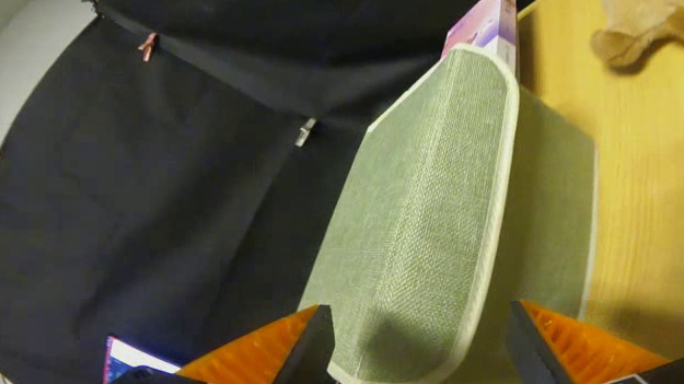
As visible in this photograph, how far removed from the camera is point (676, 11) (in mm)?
166

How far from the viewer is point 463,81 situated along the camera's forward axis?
0.787 feet

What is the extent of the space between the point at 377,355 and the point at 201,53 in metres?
1.200

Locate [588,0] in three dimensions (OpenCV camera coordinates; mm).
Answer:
(338, -317, 352)

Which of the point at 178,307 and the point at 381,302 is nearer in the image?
the point at 381,302

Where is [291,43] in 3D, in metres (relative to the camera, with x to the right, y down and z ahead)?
(-0.163, -0.478, 0.942)

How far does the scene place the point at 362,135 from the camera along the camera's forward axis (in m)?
1.216

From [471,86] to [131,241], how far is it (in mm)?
1080

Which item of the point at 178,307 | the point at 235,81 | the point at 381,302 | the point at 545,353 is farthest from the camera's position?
the point at 235,81

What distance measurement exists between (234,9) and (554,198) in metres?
0.982

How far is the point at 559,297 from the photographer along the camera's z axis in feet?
0.718

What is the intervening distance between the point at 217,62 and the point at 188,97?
164mm

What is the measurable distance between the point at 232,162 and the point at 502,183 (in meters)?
1.014

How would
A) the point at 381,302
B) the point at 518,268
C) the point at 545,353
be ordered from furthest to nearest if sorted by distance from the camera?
the point at 518,268 > the point at 381,302 > the point at 545,353

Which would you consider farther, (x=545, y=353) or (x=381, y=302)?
(x=381, y=302)

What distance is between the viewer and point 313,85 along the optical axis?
110.7 cm

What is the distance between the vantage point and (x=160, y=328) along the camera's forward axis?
943 millimetres

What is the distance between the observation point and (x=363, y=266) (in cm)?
23.0

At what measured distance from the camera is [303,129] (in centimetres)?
120.6

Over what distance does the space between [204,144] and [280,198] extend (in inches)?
12.54

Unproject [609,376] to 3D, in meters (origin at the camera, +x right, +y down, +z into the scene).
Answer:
(0.068, 0.063, 0.066)

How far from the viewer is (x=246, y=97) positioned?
1175mm

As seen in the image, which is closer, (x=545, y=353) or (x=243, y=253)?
(x=545, y=353)
